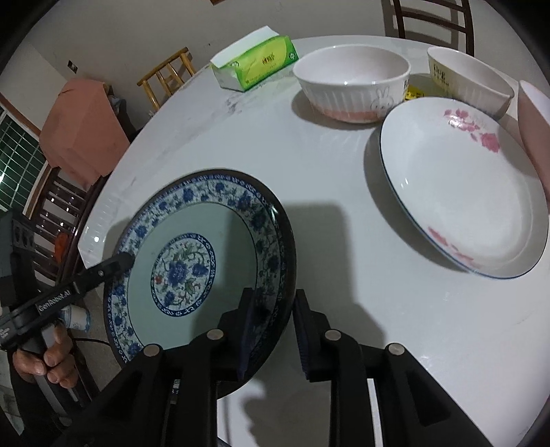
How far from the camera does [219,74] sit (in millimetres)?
292

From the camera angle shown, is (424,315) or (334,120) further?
(334,120)

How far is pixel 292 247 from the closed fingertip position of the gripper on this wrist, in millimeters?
33

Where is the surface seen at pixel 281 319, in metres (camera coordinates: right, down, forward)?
(0.006, 0.046, 0.112)

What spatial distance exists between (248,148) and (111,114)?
209.3 cm

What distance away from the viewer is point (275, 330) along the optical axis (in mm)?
110

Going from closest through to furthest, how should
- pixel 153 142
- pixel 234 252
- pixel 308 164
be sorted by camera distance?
pixel 234 252 < pixel 308 164 < pixel 153 142

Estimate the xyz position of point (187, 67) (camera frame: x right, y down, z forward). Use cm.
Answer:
(-51.0, -103.4, 89.5)

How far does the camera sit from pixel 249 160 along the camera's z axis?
0.21m

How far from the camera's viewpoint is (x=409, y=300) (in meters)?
0.11

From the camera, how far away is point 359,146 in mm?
168

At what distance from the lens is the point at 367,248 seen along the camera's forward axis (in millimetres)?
135

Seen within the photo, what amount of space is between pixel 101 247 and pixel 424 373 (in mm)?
445

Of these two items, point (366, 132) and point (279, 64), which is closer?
point (366, 132)

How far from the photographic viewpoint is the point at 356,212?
147 millimetres

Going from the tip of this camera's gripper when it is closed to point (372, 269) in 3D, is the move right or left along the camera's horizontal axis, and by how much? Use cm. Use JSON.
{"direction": "right", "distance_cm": 6.6}

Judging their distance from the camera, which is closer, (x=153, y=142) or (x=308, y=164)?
(x=308, y=164)

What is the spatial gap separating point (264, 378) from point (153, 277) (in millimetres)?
138

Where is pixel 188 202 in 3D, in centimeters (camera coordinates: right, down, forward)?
(-8.2, -3.4, 19.5)

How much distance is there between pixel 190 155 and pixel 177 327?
0.23m

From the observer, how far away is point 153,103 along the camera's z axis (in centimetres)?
101.9

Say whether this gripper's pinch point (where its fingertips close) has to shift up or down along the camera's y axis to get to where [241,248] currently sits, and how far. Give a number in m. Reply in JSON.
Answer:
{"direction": "up", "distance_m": 0.028}

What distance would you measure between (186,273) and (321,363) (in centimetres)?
13.9

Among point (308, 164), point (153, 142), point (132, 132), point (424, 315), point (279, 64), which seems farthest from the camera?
point (132, 132)

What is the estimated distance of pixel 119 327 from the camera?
0.15m

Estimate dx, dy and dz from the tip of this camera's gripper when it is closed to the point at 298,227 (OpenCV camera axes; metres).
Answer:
(0.019, -0.044, 0.032)

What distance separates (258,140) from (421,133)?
0.17 meters
